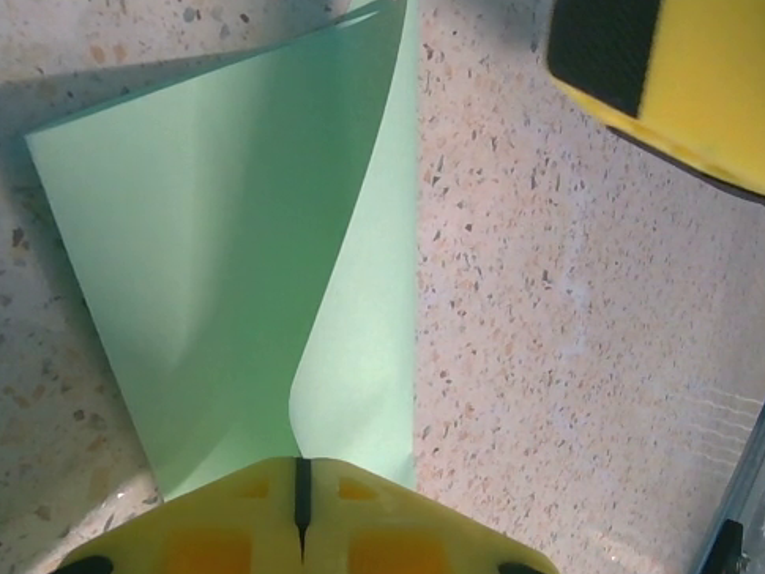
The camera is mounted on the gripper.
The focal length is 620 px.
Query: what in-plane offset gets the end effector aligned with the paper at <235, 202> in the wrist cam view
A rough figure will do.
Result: Move 1 cm left and 4 cm up to align with the paper at <235, 202>.
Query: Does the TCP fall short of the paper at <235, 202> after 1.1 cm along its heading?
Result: yes
